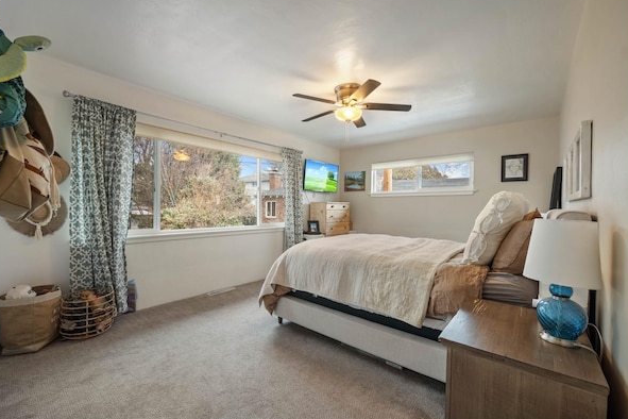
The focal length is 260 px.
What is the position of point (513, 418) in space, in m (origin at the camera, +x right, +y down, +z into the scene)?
(0.71, 0.74, 0.91)

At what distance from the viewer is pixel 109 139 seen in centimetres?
262

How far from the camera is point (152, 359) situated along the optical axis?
2.01 metres

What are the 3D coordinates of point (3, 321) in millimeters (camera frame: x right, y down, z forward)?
(-2404, 872, 2006)

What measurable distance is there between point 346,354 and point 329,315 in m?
0.33

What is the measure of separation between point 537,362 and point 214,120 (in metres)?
3.84

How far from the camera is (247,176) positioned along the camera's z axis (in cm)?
416

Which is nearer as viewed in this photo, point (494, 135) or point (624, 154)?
point (624, 154)

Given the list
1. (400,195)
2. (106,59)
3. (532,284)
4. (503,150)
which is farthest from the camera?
(400,195)

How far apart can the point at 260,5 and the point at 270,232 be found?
3245 mm

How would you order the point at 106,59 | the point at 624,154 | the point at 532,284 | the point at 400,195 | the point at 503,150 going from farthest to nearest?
the point at 400,195, the point at 503,150, the point at 106,59, the point at 532,284, the point at 624,154

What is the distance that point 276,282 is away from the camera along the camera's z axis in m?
2.52

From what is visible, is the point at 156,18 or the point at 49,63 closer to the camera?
the point at 156,18

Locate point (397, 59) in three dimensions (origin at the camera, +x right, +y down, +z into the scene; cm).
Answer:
(73, -130, 223)

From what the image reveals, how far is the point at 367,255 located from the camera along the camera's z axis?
2141 millimetres

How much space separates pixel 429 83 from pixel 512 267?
6.44 ft

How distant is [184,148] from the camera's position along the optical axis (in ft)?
11.2

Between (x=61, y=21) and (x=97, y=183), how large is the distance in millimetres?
1310

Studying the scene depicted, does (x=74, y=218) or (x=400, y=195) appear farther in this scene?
(x=400, y=195)

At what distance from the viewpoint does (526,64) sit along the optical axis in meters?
2.28

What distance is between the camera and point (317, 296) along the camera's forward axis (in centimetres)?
234

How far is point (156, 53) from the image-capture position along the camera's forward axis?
88.0 inches

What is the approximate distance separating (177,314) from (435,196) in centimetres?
423
